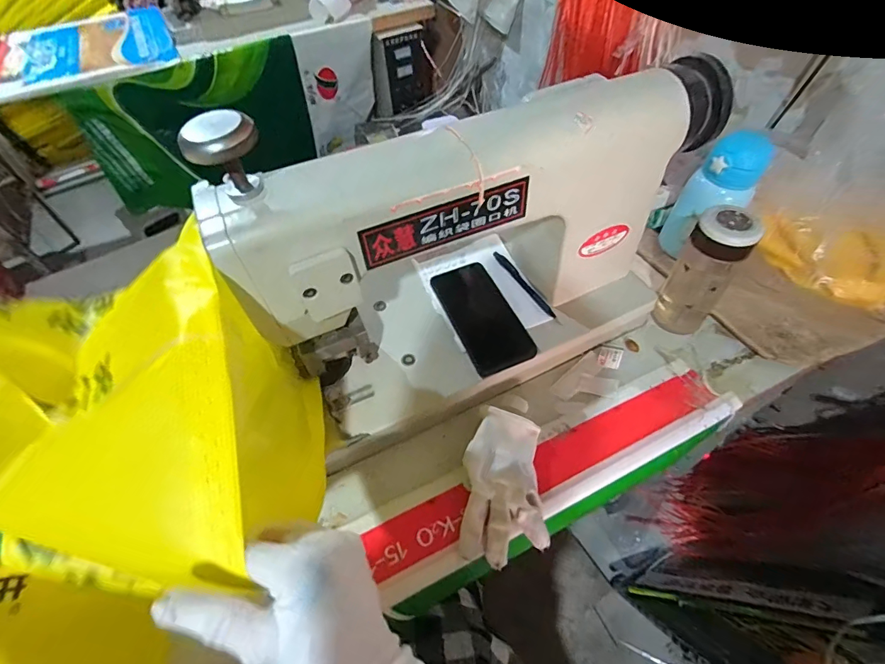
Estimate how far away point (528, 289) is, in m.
0.582
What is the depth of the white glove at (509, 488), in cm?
46.6
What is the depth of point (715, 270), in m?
0.508
